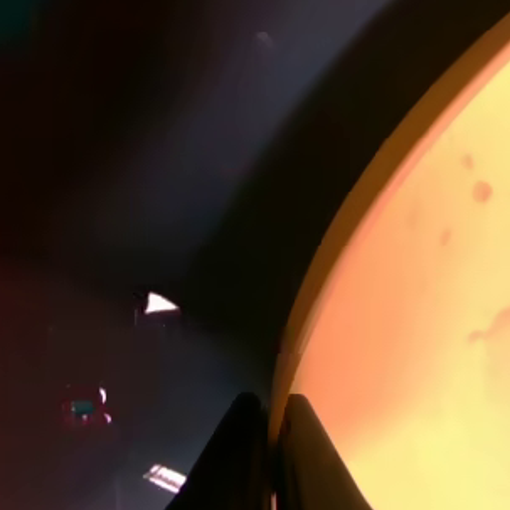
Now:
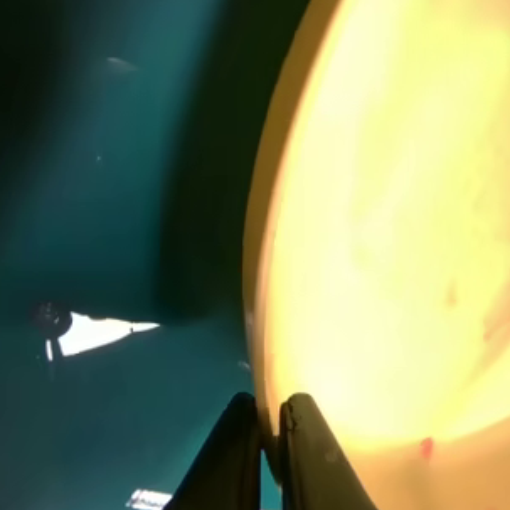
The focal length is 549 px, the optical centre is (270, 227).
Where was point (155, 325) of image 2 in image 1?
moved
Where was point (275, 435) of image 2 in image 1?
on the gripper
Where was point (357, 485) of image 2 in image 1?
on the gripper
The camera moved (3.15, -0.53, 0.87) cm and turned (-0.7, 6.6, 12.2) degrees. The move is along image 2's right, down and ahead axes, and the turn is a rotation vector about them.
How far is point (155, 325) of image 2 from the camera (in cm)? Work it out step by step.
Same point in image 1: it moved, so can't triangulate
Estimated depth: about 10.0 cm
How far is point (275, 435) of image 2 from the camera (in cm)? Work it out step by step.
Same point in image 1: it moves with the camera, so can't triangulate
Estimated depth: about 8.5 cm
